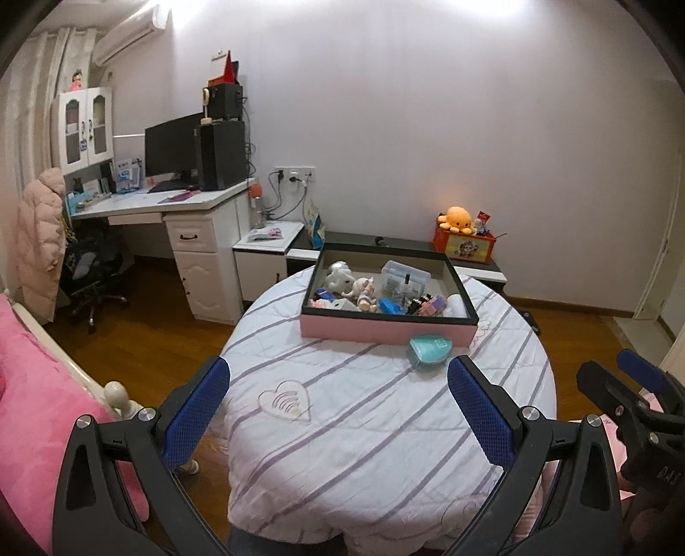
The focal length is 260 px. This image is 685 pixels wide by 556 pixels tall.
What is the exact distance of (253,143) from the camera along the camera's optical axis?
1.38 meters

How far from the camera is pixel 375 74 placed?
1.09 metres

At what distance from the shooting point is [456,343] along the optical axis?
39.2cm

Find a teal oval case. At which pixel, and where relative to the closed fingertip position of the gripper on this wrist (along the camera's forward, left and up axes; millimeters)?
(429, 349), offset (228, -136, -64)

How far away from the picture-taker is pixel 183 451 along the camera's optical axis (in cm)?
6.2

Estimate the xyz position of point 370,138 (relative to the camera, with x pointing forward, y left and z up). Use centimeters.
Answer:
(129.9, -18.7, 79.0)

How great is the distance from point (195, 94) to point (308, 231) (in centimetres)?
124.2

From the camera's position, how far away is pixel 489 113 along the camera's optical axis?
1.08 metres

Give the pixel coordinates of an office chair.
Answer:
(88, 274)

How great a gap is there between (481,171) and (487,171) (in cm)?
4.4

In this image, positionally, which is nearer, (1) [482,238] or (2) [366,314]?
(2) [366,314]

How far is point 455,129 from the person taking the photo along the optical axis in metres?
1.18

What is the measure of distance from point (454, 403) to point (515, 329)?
0.779 feet

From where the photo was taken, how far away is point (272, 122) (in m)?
1.30

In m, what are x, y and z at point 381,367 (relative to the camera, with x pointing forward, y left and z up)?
(0.363, -0.065, -0.124)

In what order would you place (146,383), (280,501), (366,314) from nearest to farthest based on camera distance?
(280,501) → (366,314) → (146,383)

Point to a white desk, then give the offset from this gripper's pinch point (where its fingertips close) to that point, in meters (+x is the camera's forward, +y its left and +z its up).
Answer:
[171,205], offset (0.939, 0.800, 0.403)

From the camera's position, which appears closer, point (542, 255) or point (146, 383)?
point (146, 383)

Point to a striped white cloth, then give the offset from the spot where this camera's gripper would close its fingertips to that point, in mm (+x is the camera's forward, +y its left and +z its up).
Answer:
(364, 424), offset (153, -34, -137)

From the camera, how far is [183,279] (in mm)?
1300

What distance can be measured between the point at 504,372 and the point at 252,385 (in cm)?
38.1

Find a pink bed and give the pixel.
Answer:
(26, 385)

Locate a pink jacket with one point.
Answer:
(39,240)
